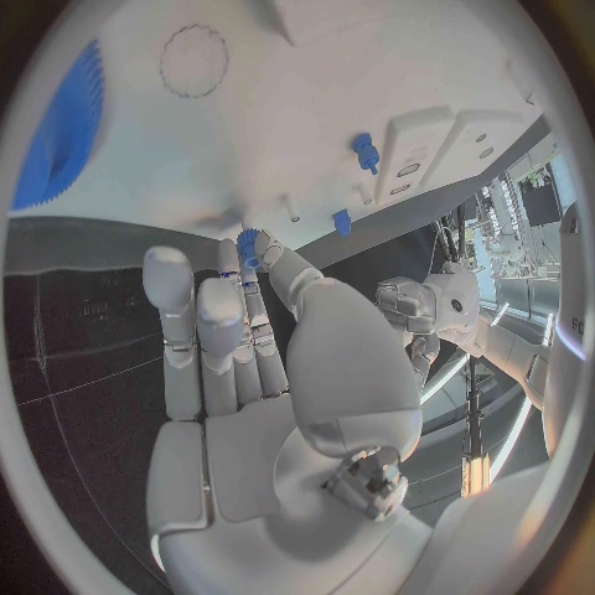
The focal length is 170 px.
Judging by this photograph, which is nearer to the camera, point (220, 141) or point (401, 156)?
point (220, 141)

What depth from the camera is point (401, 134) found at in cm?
7.5

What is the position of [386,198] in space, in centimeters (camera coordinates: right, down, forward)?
(11.3, -9.5, 17.0)

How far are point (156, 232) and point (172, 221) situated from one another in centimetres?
1.9

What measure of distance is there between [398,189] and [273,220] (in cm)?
14.3

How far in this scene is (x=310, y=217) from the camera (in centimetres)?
18.8

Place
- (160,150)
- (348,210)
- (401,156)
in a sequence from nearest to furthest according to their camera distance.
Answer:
(160,150), (401,156), (348,210)

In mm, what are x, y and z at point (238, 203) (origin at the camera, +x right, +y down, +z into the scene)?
(-41, -57, 116)

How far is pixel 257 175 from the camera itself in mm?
95

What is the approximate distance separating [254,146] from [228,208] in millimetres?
53

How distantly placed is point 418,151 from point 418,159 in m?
0.013

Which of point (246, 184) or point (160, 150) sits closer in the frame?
point (160, 150)

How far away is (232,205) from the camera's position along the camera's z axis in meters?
0.114

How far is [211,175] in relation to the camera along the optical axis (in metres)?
0.079

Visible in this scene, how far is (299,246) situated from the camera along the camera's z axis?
0.283 meters

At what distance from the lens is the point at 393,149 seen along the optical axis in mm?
89

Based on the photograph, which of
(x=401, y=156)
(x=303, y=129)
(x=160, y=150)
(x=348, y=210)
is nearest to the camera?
(x=160, y=150)

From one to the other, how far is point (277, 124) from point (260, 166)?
0.089 ft

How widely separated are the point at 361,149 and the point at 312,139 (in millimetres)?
33

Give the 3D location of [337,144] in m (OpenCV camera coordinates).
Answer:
(0.029, -0.078, 0.088)

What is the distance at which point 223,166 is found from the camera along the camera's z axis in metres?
0.078

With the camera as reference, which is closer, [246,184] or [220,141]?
[220,141]

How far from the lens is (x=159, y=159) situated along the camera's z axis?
5.3cm
